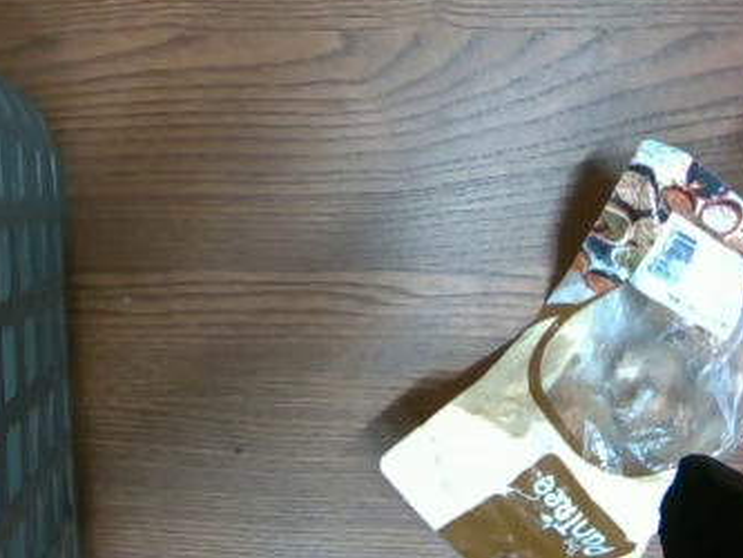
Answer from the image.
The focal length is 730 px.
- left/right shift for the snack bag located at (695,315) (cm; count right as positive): +17
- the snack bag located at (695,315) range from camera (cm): 32
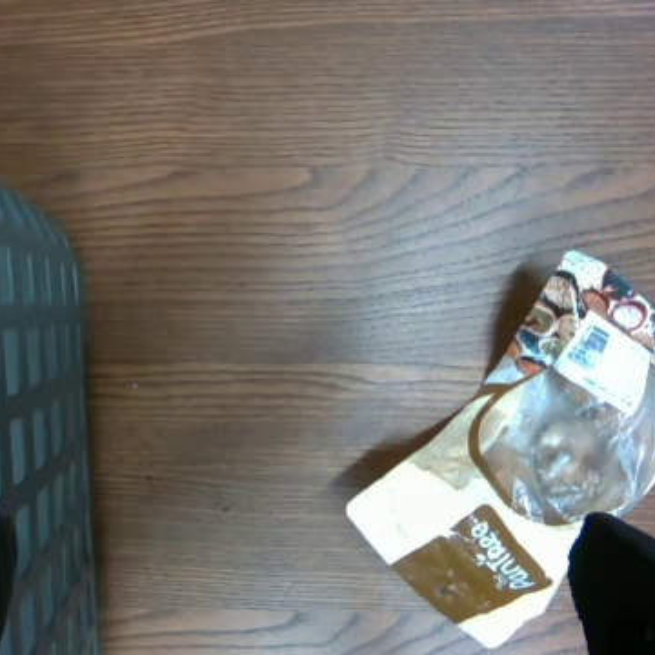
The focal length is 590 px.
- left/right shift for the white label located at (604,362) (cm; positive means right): +17
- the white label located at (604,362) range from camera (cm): 32
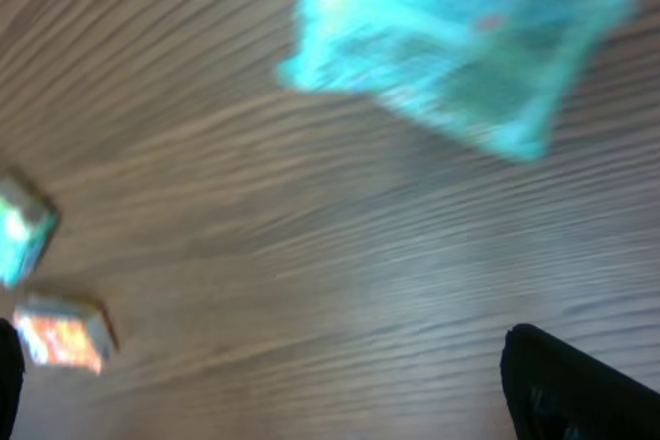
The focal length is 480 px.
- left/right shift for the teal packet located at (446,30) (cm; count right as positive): +7
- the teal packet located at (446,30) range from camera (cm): 20
